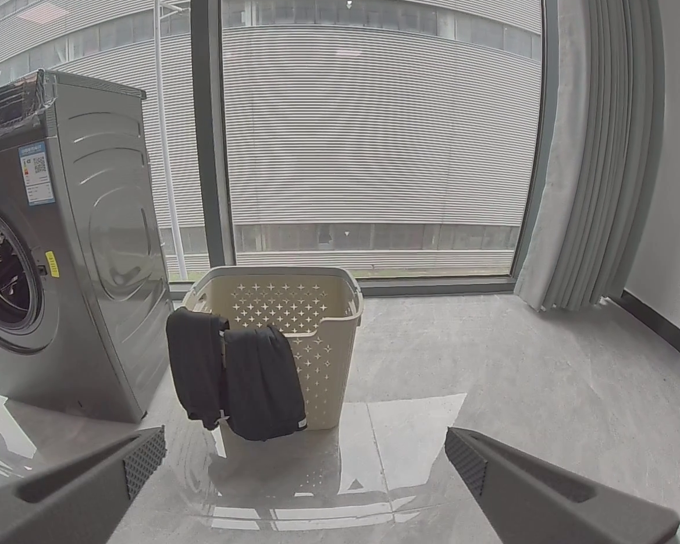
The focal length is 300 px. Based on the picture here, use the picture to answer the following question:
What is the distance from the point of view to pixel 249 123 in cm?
109.1

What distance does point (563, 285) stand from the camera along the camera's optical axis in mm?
1256

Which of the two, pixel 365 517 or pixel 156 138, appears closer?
pixel 365 517

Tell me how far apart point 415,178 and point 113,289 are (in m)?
1.205

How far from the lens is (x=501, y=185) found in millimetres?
1370

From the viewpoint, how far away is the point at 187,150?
104.3cm

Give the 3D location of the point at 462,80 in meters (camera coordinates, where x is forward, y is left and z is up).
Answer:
(1.142, -0.546, 0.820)

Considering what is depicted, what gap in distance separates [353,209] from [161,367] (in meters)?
0.974

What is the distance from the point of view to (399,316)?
125.3cm

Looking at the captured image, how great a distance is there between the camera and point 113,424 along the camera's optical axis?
61.5cm

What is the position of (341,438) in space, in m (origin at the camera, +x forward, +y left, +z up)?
(0.697, -0.012, -0.416)

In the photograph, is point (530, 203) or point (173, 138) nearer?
point (173, 138)

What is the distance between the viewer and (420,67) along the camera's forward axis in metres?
1.101

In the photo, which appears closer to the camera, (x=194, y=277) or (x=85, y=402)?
(x=85, y=402)

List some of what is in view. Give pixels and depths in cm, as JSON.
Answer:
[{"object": "grey washing machine", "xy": [52, 241], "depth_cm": 40.3}, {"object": "beige laundry basket", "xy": [298, 314], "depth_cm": 82.3}]

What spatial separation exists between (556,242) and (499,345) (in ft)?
1.698

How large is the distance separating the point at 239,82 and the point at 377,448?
1.314m

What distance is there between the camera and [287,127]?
112.5 centimetres
